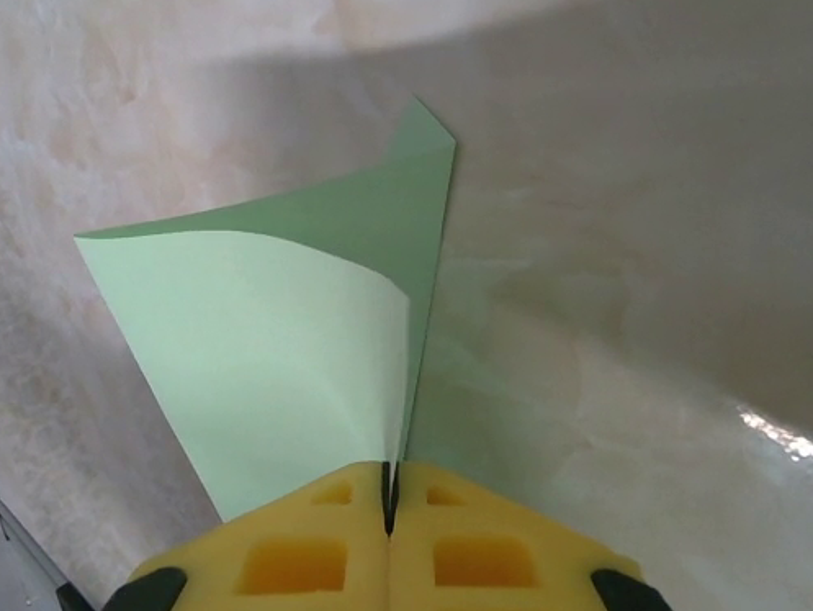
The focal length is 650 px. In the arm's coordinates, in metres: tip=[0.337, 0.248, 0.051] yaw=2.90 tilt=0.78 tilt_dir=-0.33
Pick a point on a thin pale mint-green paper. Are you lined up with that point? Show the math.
Thin pale mint-green paper: at (393, 210)
Where the gripper would land, going straight down: (541, 386)
Error right in the image ≈ -0.032 m
Error up in the image ≈ 0.028 m
Image right, in the arm's axes = (cos(yaw), sin(yaw)) = (cos(2.90), sin(2.90)) = (-0.971, 0.239)
Image up, in the arm's axes = (-sin(yaw), cos(yaw)) = (-0.239, -0.971)
Move = error right · image right + error up · image up = -0.032 · (-0.971, 0.239) + 0.028 · (-0.239, -0.971) = (0.024, -0.035) m
New position = tip + move = (0.337, 0.248) + (0.024, -0.035) = (0.361, 0.213) m
Length of the move = √(0.024² + (-0.035)²) = 0.042 m
Lined up (within 0.02 m)? 0.042 ≥ 0.02, so no
